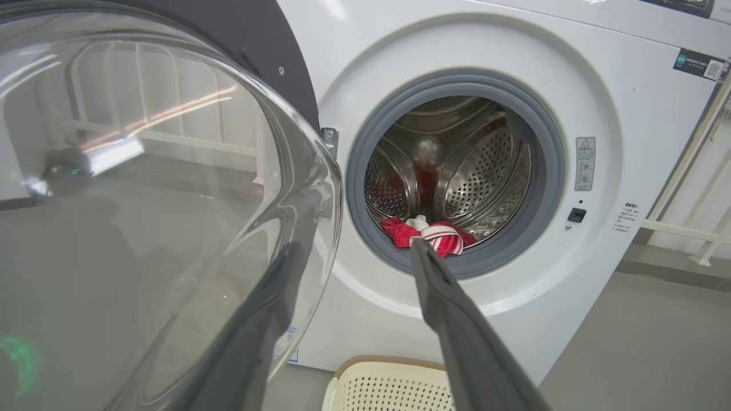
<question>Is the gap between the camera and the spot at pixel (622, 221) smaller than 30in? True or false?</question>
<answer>True</answer>
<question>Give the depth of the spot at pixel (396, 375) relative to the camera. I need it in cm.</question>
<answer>Estimated at 48.2cm.</answer>
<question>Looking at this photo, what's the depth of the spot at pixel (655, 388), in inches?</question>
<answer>Its depth is about 25.0in.</answer>
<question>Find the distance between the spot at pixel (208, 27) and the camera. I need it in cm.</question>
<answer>Close to 16.3cm.</answer>
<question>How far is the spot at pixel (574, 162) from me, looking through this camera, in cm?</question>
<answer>The depth is 37.5cm.</answer>
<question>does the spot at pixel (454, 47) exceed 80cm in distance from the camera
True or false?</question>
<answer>False</answer>
